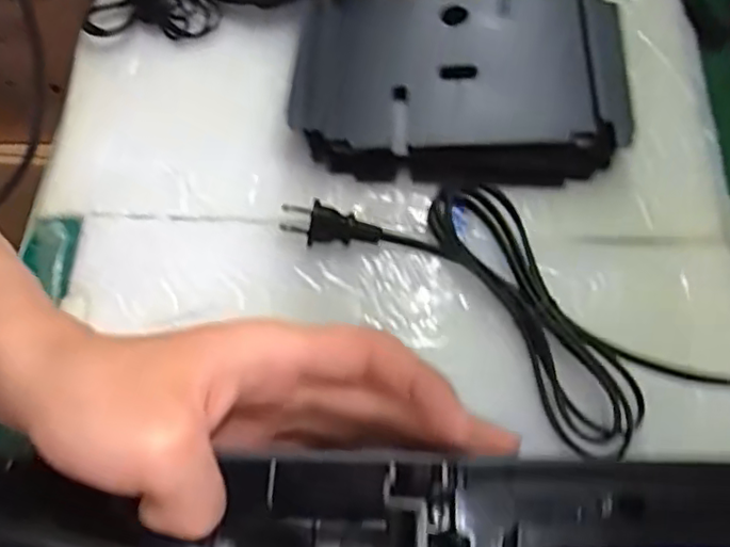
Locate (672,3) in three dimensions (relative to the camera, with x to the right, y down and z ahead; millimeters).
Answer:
(221, -193, 480)

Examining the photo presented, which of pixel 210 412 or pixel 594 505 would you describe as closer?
pixel 210 412

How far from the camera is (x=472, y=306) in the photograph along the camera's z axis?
38.8cm

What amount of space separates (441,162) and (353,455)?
0.779 feet

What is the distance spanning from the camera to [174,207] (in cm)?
43.0

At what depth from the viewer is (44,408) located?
0.694ft

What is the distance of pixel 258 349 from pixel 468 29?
30.8 cm

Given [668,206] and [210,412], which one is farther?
[668,206]

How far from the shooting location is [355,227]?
403 mm

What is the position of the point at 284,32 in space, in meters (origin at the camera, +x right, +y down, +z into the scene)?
(-0.056, -0.166, 0.475)

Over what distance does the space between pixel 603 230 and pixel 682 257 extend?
0.05 m

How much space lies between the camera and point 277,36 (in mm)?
477

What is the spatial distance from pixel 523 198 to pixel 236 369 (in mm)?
256

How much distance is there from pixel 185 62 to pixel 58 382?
337 mm

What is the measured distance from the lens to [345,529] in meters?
0.33

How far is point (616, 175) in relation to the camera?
0.41m

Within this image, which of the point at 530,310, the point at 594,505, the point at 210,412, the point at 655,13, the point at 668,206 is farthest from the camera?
the point at 655,13

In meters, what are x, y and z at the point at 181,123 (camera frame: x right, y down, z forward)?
(-0.125, -0.103, 0.473)

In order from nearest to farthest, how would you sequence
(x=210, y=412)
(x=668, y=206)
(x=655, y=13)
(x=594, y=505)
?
(x=210, y=412), (x=594, y=505), (x=668, y=206), (x=655, y=13)

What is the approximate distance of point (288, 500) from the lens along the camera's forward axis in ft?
1.05

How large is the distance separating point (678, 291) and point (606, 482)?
0.17 metres

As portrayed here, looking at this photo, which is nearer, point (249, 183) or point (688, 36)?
point (249, 183)

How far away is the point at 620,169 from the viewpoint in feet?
1.34
